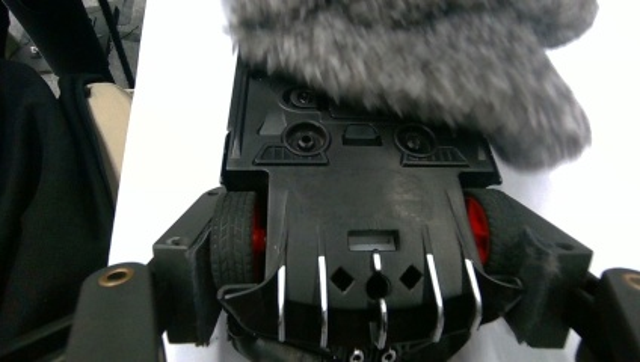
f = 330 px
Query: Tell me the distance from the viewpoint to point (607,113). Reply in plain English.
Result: Point (607,113) is at a depth of 12.8 centimetres.
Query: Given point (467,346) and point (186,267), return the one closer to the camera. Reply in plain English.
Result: Of point (467,346) and point (186,267), the shallower in depth is point (186,267).
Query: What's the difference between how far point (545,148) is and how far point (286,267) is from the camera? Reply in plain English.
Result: The depth gap between point (286,267) and the farther point (545,148) is 2.3 centimetres.
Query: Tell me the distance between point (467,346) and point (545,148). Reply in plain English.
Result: distance from point (467,346) to point (545,148) is roughly 5.5 centimetres
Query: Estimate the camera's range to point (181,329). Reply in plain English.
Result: Judging by eye, point (181,329) is 6.6 centimetres from the camera.
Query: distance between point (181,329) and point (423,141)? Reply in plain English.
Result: The vector from point (181,329) to point (423,141) has a length of 6.5 centimetres.
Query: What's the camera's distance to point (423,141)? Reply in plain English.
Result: The estimated depth of point (423,141) from the camera is 7.5 centimetres.
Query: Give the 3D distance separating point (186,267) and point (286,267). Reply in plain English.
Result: distance from point (186,267) to point (286,267) is roughly 1.9 centimetres
